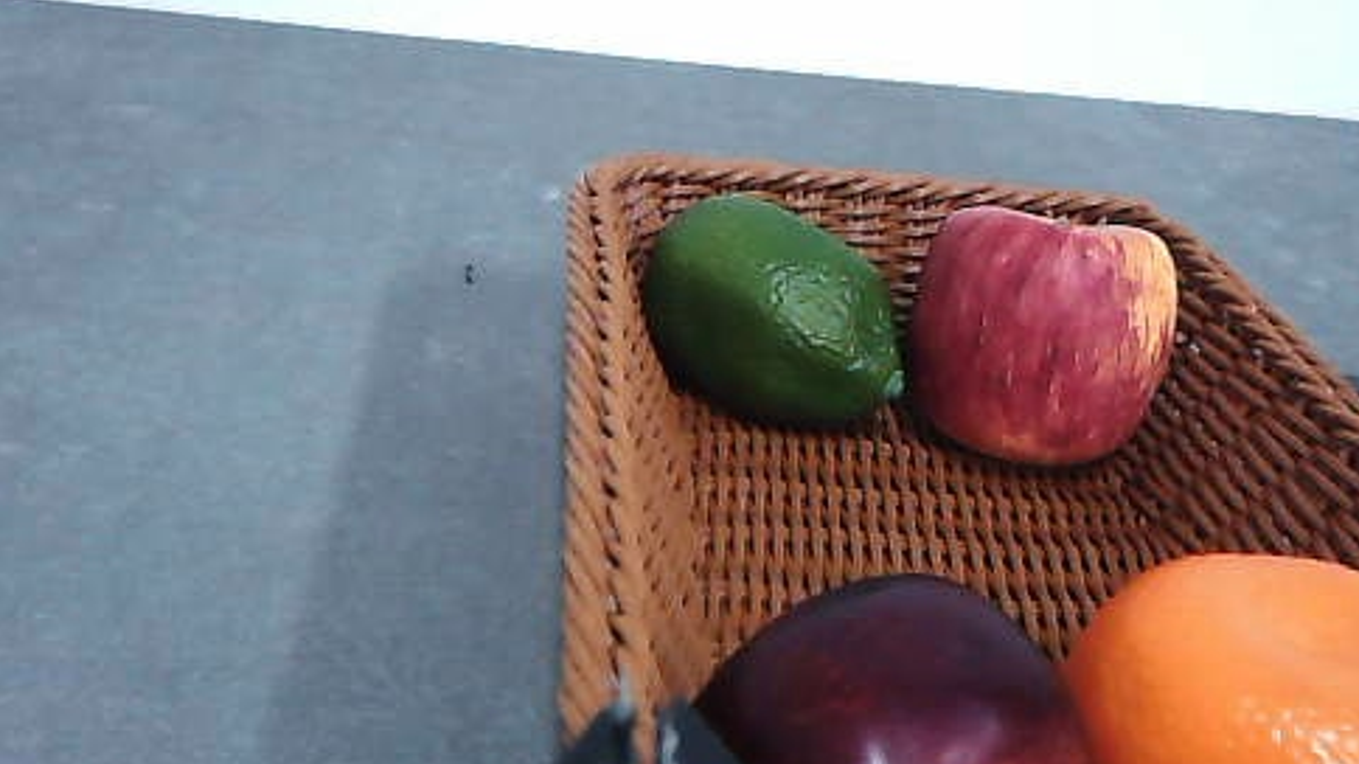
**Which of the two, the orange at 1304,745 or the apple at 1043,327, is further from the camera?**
the apple

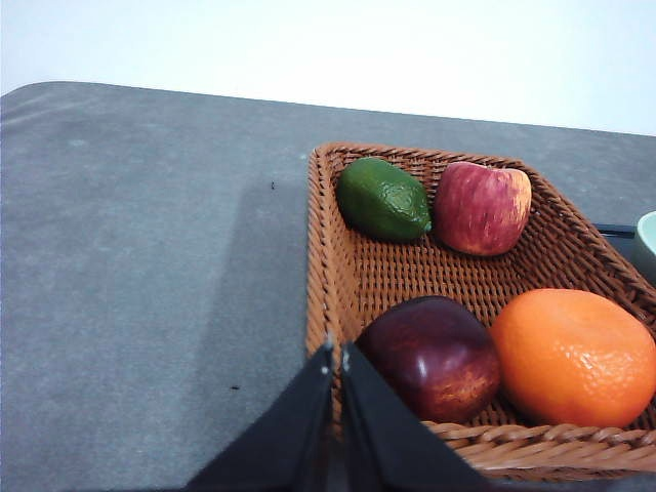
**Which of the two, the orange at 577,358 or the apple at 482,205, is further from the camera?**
the apple

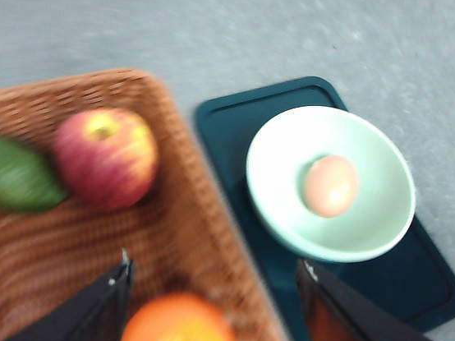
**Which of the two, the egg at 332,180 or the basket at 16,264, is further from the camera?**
the egg

